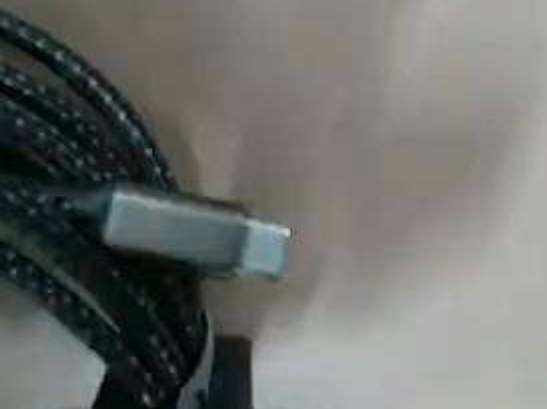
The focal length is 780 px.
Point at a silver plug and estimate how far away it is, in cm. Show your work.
Position in the image: (197, 231)
Edges: (105, 209), (288, 254)
Size in the image = sqrt((288 - 105)^2 + (254 - 209)^2) = 188 px
True size ≈ 2.8 cm
Depth = focal length * true size / size in the image = 780 * 2.8 / 188 = 11.6 cm
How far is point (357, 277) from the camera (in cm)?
15.1
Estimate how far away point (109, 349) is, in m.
0.123
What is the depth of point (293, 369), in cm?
15.6
